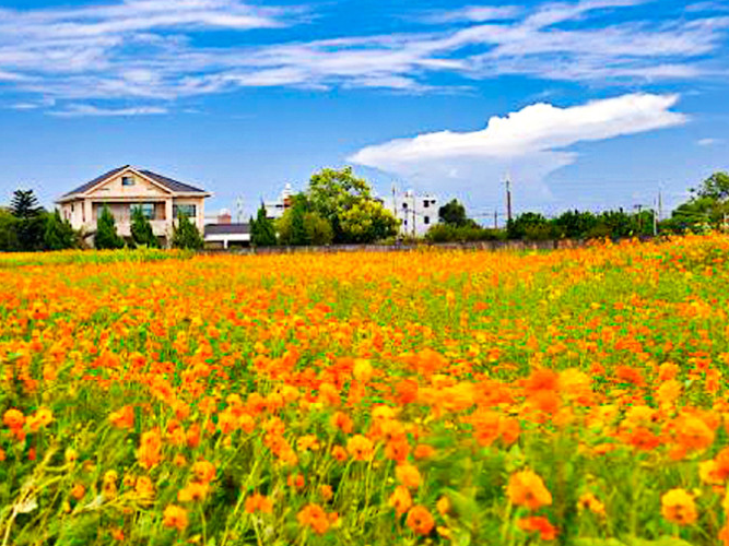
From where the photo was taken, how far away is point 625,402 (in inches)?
133

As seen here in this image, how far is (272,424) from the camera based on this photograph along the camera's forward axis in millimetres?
2391

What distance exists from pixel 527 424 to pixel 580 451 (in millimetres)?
409

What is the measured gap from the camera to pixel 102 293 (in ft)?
22.0

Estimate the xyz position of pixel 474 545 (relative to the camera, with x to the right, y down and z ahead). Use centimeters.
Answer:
(26, 64, 223)

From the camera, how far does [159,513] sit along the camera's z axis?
2.39 meters

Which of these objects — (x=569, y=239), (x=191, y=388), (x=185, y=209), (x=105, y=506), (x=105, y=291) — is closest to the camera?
(x=105, y=506)

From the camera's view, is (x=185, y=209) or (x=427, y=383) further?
(x=185, y=209)

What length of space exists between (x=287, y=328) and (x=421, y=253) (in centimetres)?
452

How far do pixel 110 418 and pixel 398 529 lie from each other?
2.59 feet

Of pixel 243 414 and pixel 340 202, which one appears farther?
pixel 340 202

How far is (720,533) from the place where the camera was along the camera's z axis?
1.88m

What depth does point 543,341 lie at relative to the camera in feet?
17.4

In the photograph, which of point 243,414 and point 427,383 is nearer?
point 243,414

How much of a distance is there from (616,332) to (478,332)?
3.26 ft

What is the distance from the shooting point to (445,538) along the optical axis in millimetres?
2345

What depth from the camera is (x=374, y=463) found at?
260 centimetres

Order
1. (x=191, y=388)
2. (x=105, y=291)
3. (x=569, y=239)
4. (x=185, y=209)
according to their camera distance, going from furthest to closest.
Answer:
(x=569, y=239), (x=105, y=291), (x=185, y=209), (x=191, y=388)

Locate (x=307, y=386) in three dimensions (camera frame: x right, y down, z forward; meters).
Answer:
(-0.17, 0.33, 2.81)

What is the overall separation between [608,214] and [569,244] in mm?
881

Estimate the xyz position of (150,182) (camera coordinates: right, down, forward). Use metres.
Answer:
(-0.87, -0.37, 3.87)

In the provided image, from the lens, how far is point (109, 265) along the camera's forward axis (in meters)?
7.01

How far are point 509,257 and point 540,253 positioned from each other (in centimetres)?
76
